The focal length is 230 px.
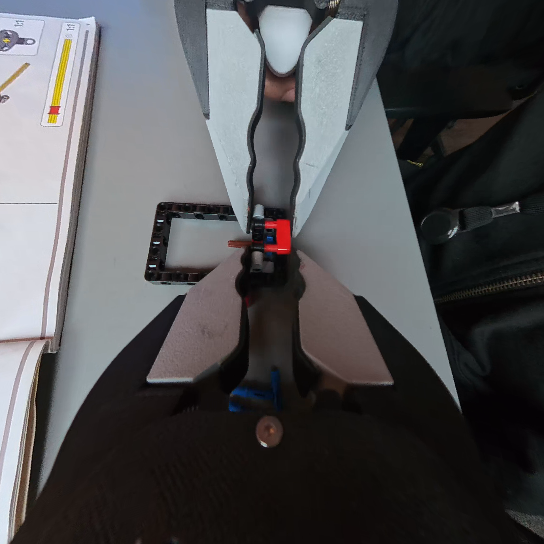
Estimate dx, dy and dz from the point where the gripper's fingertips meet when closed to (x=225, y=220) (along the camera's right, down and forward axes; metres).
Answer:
(-0.033, -0.022, 0.012)

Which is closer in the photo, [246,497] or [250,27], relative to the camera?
[246,497]

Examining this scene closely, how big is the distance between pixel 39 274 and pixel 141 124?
0.13m

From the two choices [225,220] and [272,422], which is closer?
[272,422]

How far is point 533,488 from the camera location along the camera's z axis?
5.08 inches

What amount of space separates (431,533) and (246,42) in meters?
0.16

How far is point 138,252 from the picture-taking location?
0.15 meters

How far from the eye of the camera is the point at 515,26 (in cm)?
19.3

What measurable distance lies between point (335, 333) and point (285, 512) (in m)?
0.05

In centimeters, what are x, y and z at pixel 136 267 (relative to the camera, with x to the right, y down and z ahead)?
(-8.8, -0.3, 14.8)

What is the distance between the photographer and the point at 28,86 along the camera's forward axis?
0.557 ft

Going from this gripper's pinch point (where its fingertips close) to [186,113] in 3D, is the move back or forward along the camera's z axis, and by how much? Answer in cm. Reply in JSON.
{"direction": "forward", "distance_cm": 3.4}

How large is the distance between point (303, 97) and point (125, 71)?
0.18 m

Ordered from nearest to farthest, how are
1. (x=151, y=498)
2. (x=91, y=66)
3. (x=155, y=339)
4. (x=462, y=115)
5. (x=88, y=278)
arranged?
(x=151, y=498)
(x=155, y=339)
(x=88, y=278)
(x=91, y=66)
(x=462, y=115)

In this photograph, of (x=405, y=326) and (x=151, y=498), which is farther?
(x=405, y=326)

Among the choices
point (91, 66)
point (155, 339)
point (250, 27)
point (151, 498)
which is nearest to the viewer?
point (151, 498)

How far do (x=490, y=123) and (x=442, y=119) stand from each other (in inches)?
42.39

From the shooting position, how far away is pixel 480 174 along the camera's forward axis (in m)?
0.19

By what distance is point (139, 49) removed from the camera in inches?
7.82

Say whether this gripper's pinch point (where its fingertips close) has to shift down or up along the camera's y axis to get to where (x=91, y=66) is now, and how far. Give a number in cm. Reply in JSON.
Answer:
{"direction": "up", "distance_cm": 15.0}

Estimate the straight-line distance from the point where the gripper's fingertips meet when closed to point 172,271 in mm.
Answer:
67

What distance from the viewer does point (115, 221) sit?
15.5cm

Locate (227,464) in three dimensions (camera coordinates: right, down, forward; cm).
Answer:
(-0.9, 3.8, 4.5)

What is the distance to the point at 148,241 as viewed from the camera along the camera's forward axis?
15.4 cm

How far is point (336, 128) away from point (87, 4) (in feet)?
0.90

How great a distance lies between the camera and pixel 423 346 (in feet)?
0.51

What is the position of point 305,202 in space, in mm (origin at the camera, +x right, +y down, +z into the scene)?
(20, -40, 133)
